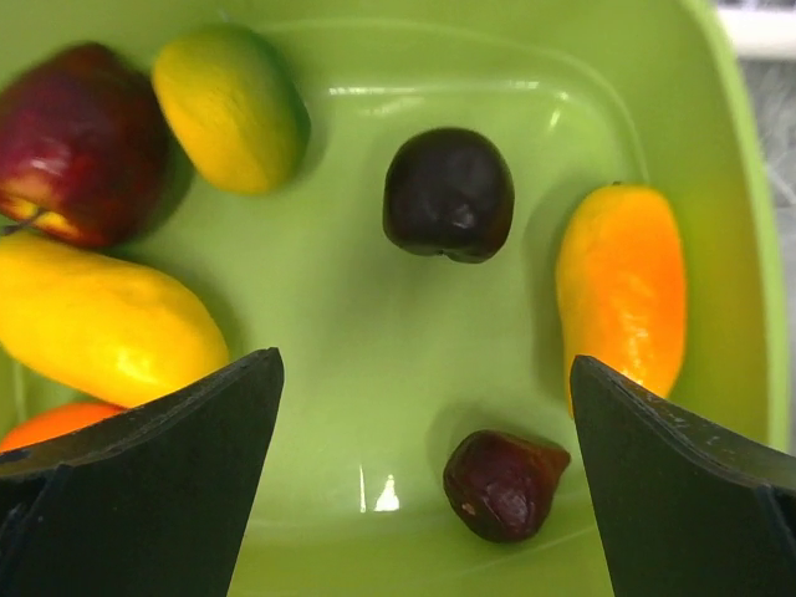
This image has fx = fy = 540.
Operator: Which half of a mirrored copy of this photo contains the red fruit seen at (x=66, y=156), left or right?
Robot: right
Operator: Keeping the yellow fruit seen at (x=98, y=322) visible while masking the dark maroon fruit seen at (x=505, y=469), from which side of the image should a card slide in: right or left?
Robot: right
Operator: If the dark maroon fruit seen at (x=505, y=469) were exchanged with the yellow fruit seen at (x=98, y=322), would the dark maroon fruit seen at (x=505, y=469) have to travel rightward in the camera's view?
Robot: no
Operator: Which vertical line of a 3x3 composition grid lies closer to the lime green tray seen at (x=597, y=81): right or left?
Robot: right
